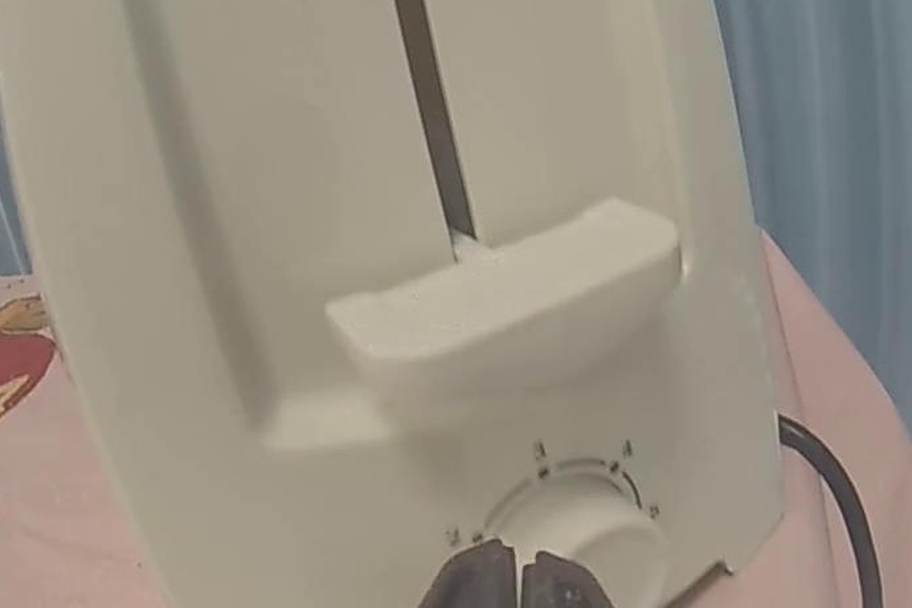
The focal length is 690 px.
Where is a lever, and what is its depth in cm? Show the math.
Position in the image: (506, 301)
Edge pixels: (361, 373), (680, 241)
Size in pixels = √((680 − 361)² + (373 − 241)²) = 345 px
Actual size ≈ 4.5 cm
Depth = focal length × actual size ÷ size in pixels = 690 × 4.5 ÷ 345 = 9.0 cm
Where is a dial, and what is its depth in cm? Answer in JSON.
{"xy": [569, 513], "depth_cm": 10.1}
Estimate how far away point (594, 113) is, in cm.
11.1
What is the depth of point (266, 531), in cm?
8.7
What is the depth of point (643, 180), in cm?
11.6
